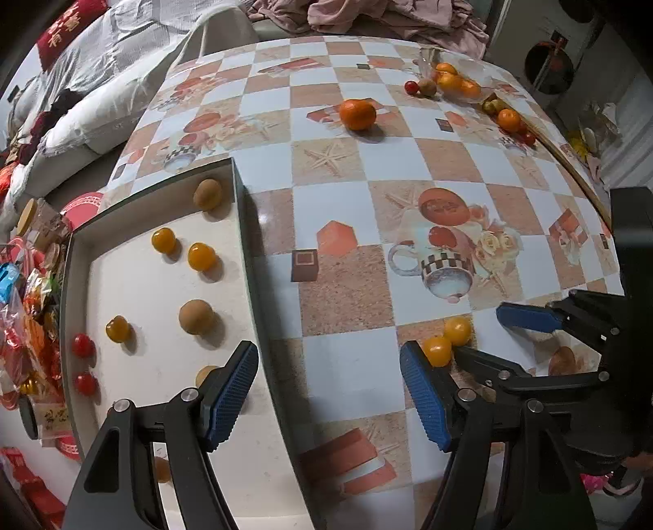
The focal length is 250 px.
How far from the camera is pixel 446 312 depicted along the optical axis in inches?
6.91

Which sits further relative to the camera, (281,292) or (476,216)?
(476,216)

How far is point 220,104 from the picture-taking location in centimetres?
25.7

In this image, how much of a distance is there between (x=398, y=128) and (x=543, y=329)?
0.243 meters

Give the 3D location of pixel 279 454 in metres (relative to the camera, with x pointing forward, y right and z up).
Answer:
(0.138, -0.034, -0.119)

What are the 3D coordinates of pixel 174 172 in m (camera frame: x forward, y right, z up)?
(0.219, -0.169, 0.116)

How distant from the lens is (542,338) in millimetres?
166

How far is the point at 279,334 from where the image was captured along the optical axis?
0.170 meters

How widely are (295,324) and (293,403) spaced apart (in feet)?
0.184

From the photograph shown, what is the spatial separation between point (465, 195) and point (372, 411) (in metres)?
0.207

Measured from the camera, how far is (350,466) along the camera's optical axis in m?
0.140

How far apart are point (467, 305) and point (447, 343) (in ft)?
0.146

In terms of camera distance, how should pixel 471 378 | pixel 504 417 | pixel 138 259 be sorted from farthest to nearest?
pixel 138 259 > pixel 471 378 > pixel 504 417

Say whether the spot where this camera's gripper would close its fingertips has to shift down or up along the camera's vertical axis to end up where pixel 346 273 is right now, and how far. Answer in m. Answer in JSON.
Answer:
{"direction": "up", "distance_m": 0.039}

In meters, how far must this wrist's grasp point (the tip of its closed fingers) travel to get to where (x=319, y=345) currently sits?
0.040

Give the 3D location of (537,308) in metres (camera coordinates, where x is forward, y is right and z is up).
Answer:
(0.138, 0.153, -0.022)

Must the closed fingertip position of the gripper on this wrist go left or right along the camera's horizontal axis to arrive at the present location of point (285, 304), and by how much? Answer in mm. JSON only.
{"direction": "left", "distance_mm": 31}

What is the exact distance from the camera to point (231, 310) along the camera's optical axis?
17.1 cm

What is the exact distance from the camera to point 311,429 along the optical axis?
150mm

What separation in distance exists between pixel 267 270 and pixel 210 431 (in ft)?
0.442

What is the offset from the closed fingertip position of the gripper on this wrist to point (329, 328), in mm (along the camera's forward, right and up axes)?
(42, 0, 0)

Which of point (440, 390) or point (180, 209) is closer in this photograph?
point (440, 390)

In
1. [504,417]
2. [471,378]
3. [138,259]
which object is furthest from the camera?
[138,259]

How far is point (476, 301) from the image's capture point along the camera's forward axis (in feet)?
0.584

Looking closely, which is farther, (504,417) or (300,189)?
(300,189)

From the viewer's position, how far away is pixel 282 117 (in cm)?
24.1

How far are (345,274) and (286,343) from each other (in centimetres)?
6.5
